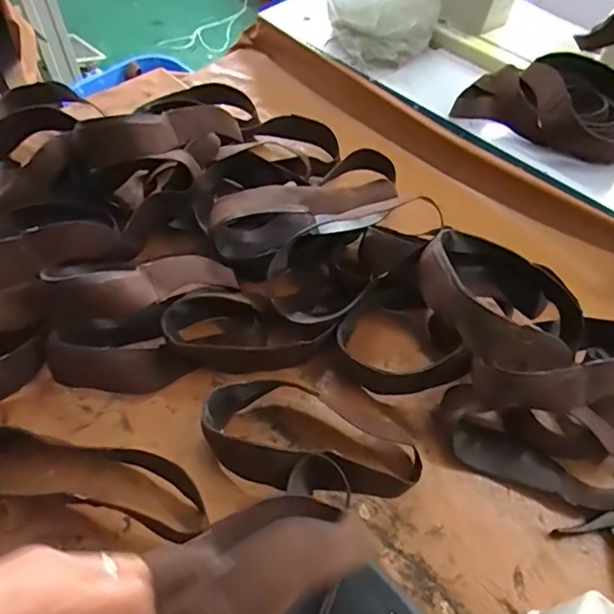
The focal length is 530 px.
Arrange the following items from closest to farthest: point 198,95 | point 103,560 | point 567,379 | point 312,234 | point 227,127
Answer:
point 103,560 → point 567,379 → point 312,234 → point 227,127 → point 198,95

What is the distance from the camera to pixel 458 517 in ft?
1.992

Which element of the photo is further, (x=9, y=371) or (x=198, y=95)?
(x=198, y=95)

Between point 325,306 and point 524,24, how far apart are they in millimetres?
766

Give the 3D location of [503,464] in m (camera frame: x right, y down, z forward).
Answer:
(0.238, 0.191, 0.630)

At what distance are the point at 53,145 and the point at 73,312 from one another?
0.251 metres

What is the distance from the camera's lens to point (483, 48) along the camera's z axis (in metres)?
1.023

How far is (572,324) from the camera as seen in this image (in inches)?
26.28

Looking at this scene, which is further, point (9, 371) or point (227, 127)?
point (227, 127)

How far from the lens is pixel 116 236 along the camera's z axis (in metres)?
0.734

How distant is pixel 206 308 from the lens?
70.8cm

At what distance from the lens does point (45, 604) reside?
10.58 inches

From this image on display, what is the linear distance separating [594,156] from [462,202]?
0.225 meters

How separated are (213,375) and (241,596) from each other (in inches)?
15.65

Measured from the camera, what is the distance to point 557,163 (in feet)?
2.834

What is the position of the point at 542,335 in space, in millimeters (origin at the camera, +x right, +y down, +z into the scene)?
(255, 31, 563)

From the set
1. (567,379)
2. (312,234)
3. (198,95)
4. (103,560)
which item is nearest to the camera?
(103,560)

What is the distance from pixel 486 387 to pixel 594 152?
1.609 ft

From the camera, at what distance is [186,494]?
61.2 cm

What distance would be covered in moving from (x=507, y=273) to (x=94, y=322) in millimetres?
532

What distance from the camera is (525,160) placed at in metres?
0.876

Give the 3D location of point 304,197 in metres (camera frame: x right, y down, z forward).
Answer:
(-0.004, -0.152, 0.735)

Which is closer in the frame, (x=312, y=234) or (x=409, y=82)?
(x=312, y=234)
